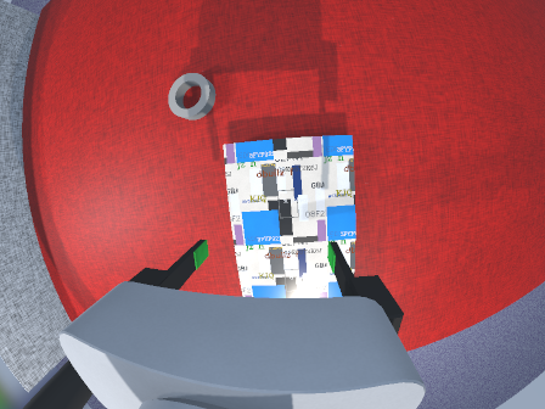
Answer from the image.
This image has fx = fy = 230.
Please determine how far apart the point at x=122, y=115 and the book at x=291, y=213 are.
(1) 26 centimeters
(2) 12 centimeters
=> 1
Does the point at x=122, y=115 lie beyond 10 centimeters of the camera?
(1) No
(2) Yes
=> 2
Camera distance of the point at x=381, y=119?
(1) 22 centimeters
(2) 12 centimeters
(3) 7 centimeters
(4) 39 centimeters
=> 1
How far from the camera would you say the book at x=291, y=213 is?
(1) 104 centimeters
(2) 22 centimeters
(3) 48 centimeters
(4) 225 centimeters
=> 2
In three-dimensional space, how far apart are the point at x=89, y=69 and the point at x=217, y=0?
(1) 23 centimeters
(2) 14 centimeters
(3) 8 centimeters
(4) 5 centimeters
=> 1
Taking depth into account, what's the distance between the point at x=515, y=283 and the point at x=139, y=99?
(1) 117 centimeters
(2) 38 centimeters
(3) 206 centimeters
(4) 67 centimeters
=> 4
what's the real distance the point at x=381, y=119 to the point at x=297, y=125
(1) 9 centimeters
(2) 6 centimeters
=> 1
depth of the point at x=297, y=125
(1) 23 centimeters
(2) 11 centimeters
(3) 16 centimeters
=> 1
